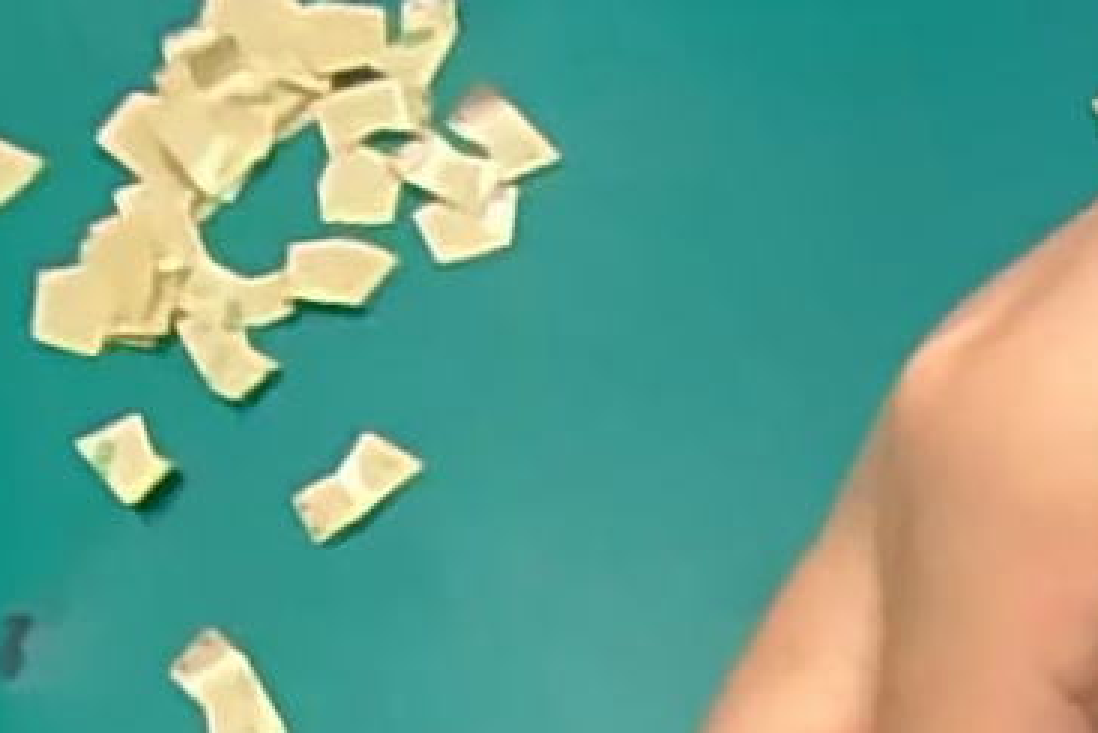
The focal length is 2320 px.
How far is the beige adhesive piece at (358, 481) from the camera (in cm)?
37.4
